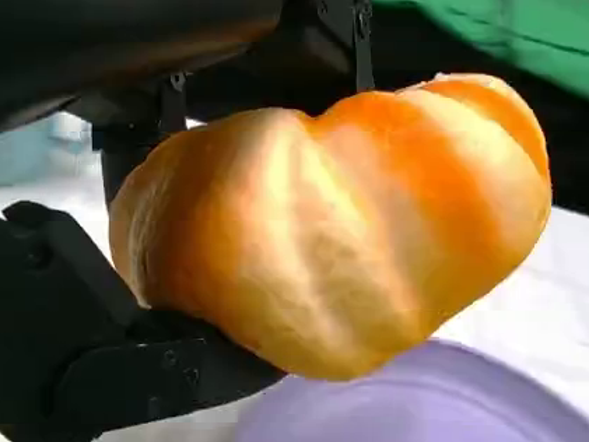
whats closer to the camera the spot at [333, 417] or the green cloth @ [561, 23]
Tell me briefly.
The spot at [333, 417], I think.

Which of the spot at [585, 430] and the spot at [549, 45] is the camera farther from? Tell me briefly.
the spot at [549, 45]

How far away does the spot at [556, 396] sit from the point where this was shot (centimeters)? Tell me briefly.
Roughly 27.0 cm from the viewpoint.

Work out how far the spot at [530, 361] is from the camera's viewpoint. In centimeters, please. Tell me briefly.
Approximately 33.3 cm.

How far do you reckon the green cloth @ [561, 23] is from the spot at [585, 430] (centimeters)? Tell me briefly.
Best guess: 67.4 cm.

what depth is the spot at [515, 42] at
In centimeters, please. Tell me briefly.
63.9 cm from the camera.

